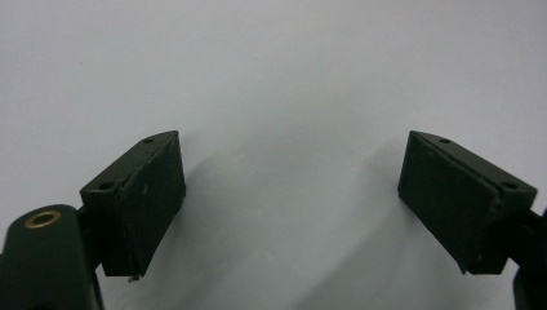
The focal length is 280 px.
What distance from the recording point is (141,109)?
0.436 feet

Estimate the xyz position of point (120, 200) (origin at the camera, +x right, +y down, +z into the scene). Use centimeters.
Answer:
(-3.7, 1.1, 6.7)

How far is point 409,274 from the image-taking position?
0.364 feet

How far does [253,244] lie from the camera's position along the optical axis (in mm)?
114

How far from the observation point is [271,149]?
13.0 centimetres

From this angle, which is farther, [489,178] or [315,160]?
[315,160]

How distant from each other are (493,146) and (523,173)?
0.63 inches

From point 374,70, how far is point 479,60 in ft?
0.184

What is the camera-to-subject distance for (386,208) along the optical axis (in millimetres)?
121

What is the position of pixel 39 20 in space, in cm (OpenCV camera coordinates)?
(-13.1, -7.6, 15.6)

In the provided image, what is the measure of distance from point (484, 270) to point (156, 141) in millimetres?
100

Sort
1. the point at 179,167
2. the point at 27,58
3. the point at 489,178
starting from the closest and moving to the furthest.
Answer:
1. the point at 489,178
2. the point at 179,167
3. the point at 27,58

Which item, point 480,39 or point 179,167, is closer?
point 179,167

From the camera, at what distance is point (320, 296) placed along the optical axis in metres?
0.109

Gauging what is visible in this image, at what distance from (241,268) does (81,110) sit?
105 millimetres

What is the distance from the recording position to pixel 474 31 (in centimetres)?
15.4

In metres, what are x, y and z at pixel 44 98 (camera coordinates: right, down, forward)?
(-0.113, -0.028, 0.136)

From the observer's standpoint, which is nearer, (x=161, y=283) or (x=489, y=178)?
(x=489, y=178)

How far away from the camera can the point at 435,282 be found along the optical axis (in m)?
0.110

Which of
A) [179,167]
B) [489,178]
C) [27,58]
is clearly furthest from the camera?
[27,58]

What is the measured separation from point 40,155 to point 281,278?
0.397ft

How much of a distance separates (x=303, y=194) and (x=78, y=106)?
0.377ft

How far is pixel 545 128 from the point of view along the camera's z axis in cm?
13.1
